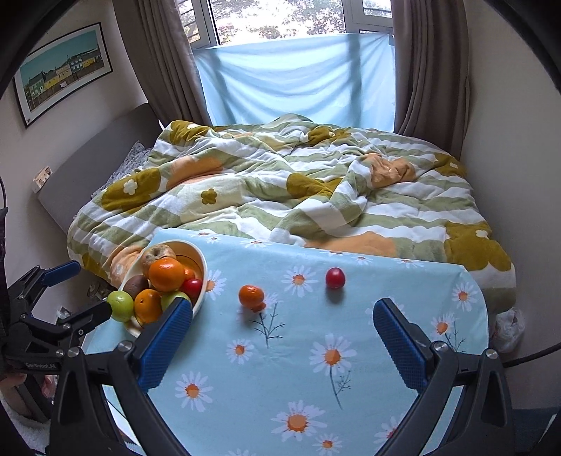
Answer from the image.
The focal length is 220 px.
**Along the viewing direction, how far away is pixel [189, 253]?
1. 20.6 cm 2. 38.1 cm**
2.

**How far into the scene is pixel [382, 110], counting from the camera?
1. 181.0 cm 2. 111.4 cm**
2.

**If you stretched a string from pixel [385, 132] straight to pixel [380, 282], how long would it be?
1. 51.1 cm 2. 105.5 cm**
2.

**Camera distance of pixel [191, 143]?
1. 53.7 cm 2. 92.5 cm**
2.

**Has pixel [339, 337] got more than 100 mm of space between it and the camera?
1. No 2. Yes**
2.

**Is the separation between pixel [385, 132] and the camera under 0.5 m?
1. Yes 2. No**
2.

